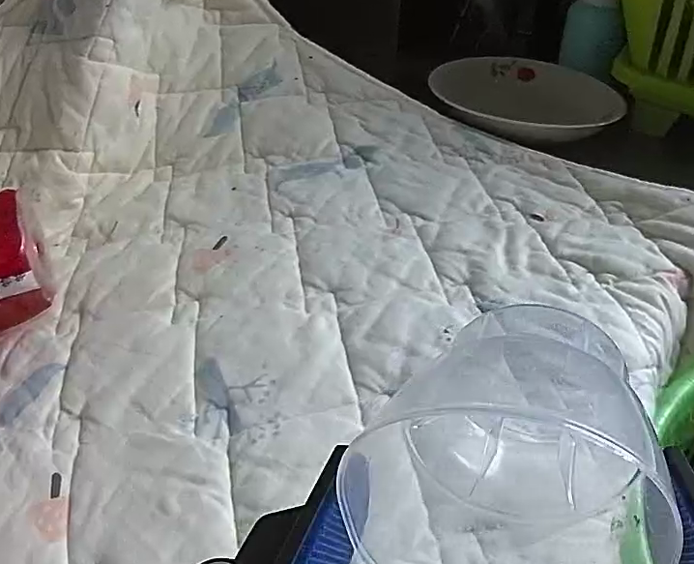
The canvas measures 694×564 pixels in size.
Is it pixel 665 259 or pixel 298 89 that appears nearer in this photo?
pixel 665 259

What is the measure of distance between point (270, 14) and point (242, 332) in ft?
1.08

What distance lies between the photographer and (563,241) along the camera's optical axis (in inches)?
13.85

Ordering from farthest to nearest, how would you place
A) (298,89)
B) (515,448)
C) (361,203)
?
(298,89), (361,203), (515,448)

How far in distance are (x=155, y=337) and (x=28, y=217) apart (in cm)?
11.0

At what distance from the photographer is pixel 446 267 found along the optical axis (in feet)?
1.12

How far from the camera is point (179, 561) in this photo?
0.21 metres

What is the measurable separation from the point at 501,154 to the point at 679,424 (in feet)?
0.79

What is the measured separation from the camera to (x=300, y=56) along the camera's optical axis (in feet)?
1.64

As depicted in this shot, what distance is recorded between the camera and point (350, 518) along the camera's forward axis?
0.11m

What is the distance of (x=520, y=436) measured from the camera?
0.15m

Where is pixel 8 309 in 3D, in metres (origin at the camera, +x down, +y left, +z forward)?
(0.012, 0.195, 0.298)

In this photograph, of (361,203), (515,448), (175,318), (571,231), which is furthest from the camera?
(361,203)

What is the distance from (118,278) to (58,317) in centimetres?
4.6

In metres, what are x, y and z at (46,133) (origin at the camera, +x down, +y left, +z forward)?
(-0.106, 0.226, 0.389)

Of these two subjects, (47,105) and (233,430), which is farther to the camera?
(47,105)

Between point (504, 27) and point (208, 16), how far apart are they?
14.90 inches

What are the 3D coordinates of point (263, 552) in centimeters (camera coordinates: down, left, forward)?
(4.1, 1.5, 8.6)

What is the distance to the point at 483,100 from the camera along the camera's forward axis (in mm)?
545

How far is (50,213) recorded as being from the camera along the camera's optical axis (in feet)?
1.30

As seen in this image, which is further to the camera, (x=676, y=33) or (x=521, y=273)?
(x=676, y=33)

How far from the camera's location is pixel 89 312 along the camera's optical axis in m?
0.33

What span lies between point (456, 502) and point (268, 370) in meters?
0.16
